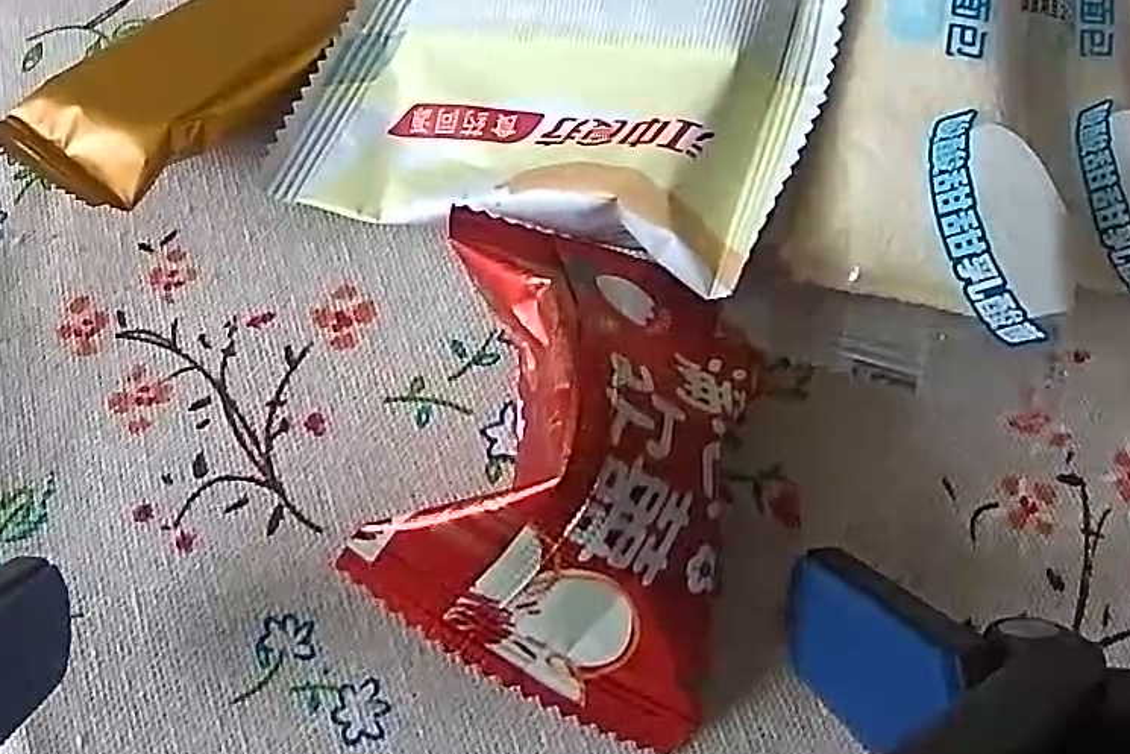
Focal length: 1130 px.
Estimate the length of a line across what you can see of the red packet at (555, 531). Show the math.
True size ≈ 6.0 cm
Edges: (504, 686), (646, 261)
Apparent size = sqrt((646 - 504)^2 + (686 - 261)^2) = 448 px
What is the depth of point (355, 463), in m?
0.168
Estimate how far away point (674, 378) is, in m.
0.140
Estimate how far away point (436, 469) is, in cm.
16.6
